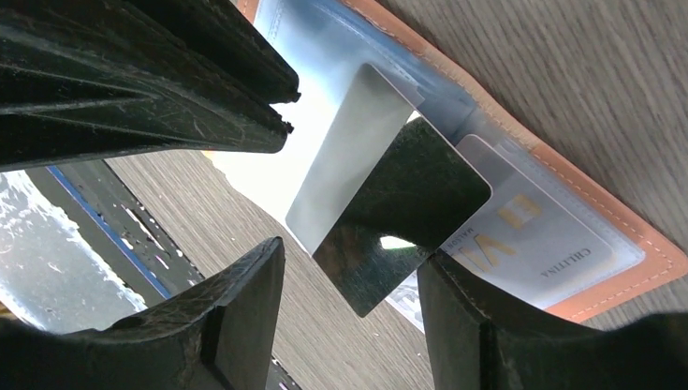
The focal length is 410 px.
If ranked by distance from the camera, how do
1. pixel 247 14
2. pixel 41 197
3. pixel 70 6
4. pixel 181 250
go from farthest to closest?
pixel 41 197 → pixel 181 250 → pixel 247 14 → pixel 70 6

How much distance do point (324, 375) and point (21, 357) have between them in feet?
0.810

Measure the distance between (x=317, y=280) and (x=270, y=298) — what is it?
0.080 meters

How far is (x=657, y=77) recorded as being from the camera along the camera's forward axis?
95 mm

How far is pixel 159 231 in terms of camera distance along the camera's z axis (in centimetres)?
26.3

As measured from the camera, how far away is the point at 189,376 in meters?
0.068

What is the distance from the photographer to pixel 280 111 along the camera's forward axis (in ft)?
0.469

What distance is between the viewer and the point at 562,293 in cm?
13.0

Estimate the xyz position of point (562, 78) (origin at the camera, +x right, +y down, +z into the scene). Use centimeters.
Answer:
(5.8, -3.1, 10.5)

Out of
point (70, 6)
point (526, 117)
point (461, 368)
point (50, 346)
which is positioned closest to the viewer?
point (50, 346)

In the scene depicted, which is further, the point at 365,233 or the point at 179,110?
the point at 365,233

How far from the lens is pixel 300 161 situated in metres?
0.151

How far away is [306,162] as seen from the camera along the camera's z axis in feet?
0.490

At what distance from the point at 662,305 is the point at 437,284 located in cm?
7.7

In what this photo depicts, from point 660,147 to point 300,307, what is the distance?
0.185 m

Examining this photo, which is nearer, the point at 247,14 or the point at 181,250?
the point at 247,14

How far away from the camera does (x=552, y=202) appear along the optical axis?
0.113 meters

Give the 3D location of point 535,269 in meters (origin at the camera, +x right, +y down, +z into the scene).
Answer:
(0.062, 0.024, 0.128)

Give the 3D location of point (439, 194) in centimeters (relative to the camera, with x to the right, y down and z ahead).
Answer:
(2.8, 0.0, 11.6)

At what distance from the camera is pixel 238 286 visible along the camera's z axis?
0.325ft

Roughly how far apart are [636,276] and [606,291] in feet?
0.036

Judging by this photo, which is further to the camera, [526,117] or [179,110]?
[526,117]

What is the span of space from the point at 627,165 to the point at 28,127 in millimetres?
153
